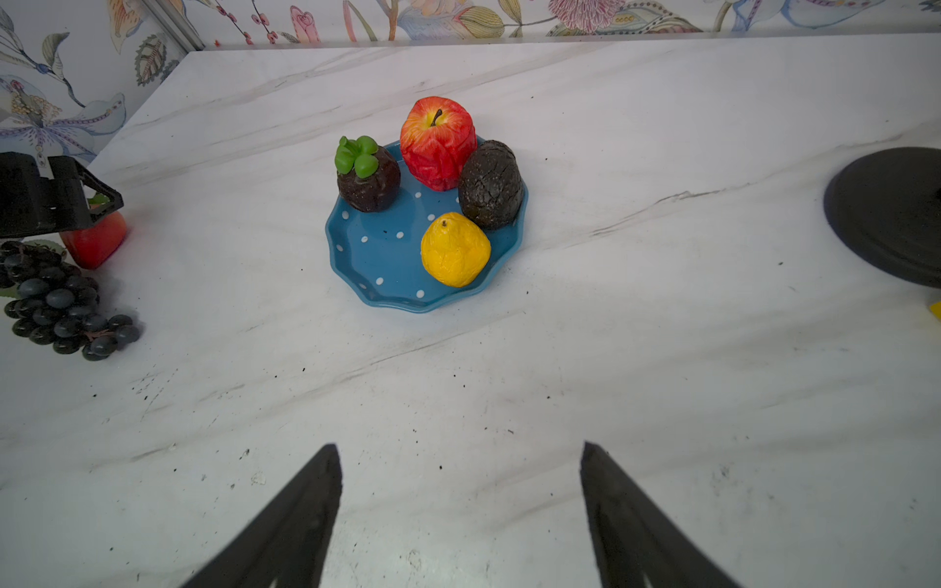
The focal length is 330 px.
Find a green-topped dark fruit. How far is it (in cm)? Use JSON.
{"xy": [367, 166], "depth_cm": 29.6}
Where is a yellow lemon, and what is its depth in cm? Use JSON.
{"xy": [456, 243], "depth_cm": 25.1}
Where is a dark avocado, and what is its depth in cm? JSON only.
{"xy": [491, 182], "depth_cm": 26.5}
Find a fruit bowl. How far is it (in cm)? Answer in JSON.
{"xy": [374, 241], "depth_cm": 33.1}
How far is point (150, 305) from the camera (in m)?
0.361
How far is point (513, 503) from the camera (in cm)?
22.5
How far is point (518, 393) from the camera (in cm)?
25.4
